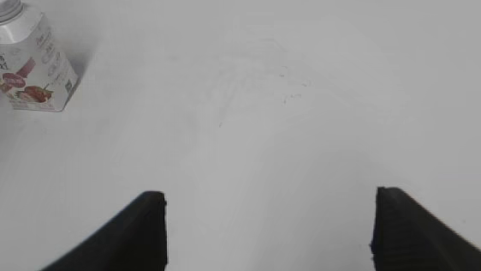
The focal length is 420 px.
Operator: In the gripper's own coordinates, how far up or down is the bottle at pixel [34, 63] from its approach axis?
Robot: down by 3 cm
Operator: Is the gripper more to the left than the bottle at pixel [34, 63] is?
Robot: no
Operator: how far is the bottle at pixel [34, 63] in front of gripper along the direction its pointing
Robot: ~29 cm
